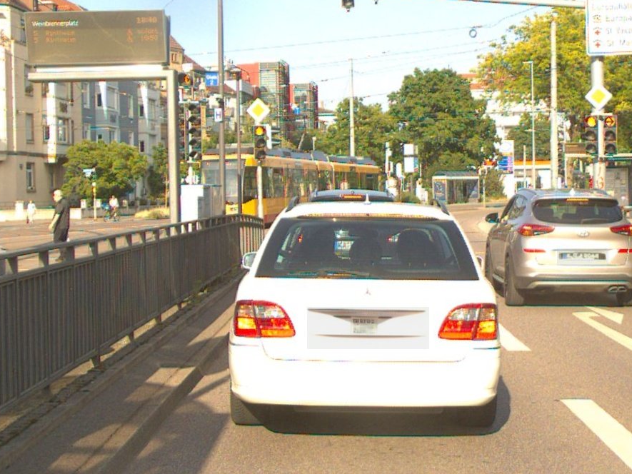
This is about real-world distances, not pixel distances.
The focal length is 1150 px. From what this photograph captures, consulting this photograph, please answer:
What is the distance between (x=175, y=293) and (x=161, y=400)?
463 cm

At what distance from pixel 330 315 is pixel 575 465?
163 centimetres

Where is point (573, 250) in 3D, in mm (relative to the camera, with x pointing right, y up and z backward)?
(3574, -183, -15850)

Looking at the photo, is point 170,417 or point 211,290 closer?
point 170,417

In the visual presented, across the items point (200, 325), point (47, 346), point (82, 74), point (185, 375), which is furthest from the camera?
point (82, 74)

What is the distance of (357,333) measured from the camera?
6.96m

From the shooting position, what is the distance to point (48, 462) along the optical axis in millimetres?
6138

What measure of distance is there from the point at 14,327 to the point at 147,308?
13.9 feet

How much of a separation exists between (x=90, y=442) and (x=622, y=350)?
21.2ft

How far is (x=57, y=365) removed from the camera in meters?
7.81

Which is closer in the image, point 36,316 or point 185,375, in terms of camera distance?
point 36,316

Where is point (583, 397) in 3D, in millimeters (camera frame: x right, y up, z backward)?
(2054, -1177, -8803)

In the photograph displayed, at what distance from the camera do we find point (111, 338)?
9414 millimetres

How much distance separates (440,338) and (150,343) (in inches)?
169

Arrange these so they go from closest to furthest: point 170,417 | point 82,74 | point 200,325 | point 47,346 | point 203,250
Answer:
point 47,346, point 170,417, point 200,325, point 82,74, point 203,250

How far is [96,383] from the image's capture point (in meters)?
8.32

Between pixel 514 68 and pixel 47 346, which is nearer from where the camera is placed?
pixel 47 346

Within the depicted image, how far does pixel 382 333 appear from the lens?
22.8 feet

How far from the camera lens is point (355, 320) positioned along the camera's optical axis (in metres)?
6.95

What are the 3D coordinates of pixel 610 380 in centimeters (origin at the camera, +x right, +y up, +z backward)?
(251, -117, -975)

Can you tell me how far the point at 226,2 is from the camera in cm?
1923

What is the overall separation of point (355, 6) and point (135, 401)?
57.0 ft

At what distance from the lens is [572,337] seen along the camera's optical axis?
42.4 feet
